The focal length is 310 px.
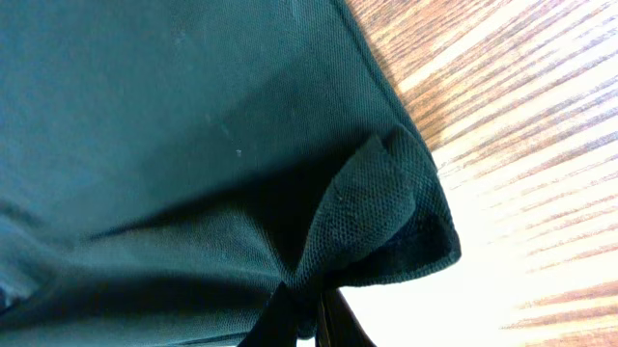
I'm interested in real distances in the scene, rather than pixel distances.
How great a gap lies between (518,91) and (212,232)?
0.521ft

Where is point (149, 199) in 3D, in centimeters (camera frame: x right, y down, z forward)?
(-10.2, 1.7, 20.2)

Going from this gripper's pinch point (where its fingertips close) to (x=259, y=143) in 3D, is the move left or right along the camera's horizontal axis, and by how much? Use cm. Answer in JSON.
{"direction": "left", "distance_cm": 2.2}

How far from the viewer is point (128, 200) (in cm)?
21.2

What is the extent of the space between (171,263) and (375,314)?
5.36 inches

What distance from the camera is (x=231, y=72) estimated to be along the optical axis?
13.7cm

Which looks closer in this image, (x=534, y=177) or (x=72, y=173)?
(x=534, y=177)

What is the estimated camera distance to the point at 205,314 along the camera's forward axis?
7.84 inches

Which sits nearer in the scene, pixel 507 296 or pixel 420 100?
pixel 420 100

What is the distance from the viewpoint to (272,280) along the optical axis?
17.3 centimetres

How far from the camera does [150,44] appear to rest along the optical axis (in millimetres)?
146

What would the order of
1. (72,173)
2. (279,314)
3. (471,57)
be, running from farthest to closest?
(72,173)
(471,57)
(279,314)

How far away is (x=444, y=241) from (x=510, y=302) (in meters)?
0.069

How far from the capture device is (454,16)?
10.5 cm

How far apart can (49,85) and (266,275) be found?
169 millimetres

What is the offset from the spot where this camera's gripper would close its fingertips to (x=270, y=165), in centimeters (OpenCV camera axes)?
(-1.7, -3.8, 5.8)

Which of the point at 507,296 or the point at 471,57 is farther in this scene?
the point at 507,296

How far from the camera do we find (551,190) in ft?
0.398

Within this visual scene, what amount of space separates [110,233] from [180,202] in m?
0.092

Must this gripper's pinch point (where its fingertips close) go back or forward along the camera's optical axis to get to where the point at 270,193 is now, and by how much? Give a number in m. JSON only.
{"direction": "forward", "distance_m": 0.064}

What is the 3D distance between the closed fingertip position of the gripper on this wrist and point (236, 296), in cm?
11.1

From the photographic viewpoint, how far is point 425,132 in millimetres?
127

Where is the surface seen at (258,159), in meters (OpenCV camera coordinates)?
(-0.023, -0.006, 0.154)

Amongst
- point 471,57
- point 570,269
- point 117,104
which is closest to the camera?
point 471,57

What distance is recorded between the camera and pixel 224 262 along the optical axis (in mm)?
181

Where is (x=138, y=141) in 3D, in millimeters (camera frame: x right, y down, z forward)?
(-97, -18, 181)
